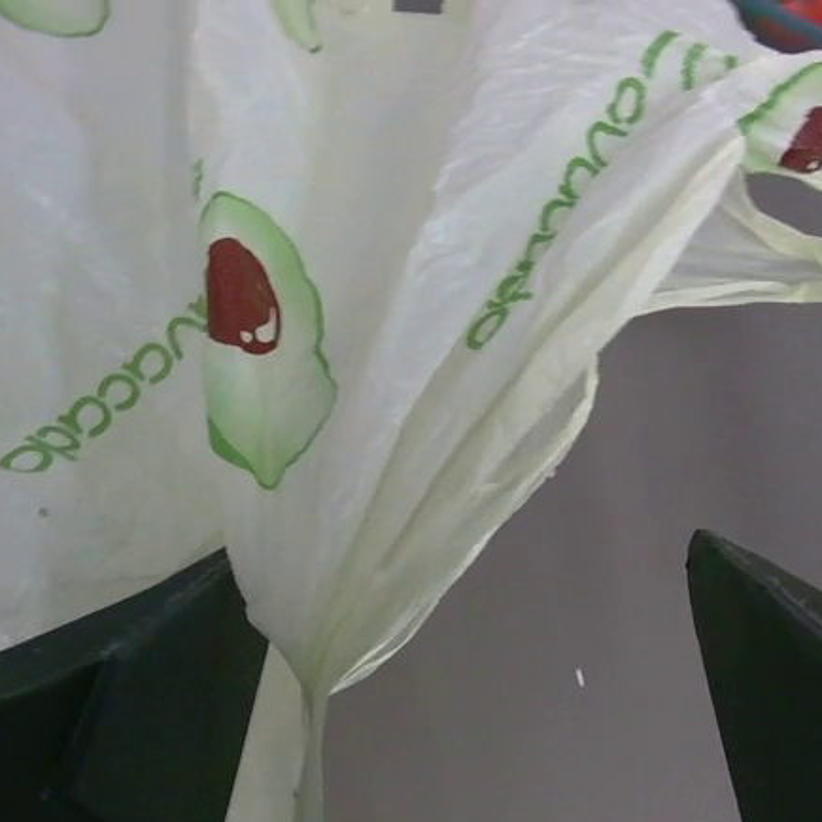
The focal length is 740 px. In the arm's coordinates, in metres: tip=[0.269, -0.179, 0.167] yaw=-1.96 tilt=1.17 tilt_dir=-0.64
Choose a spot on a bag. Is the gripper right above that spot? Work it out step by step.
Bag: at (48, 454)
Spot straight below the gripper: (271, 587)
Offset right in the picture ≈ -0.081 m
Offset up in the picture ≈ 0.038 m
Picture right, in the arm's axes = (cos(yaw), sin(yaw)) = (cos(-1.96), sin(-1.96)) = (-0.379, -0.925)
Picture up, in the arm's axes = (-sin(yaw), cos(yaw)) = (0.925, -0.379)
Move = offset right × picture right + offset up × picture up = -0.081 × (-0.379, -0.925) + 0.038 × (0.925, -0.379) = (0.066, 0.061) m
Goal = tip + move = (0.269, -0.179) + (0.066, 0.061) = (0.335, -0.118) m
Distance to move = √(0.066² + 0.061²) = 0.090 m
Lined up (within 0.02 m)? 0.090 ≥ 0.02, so no
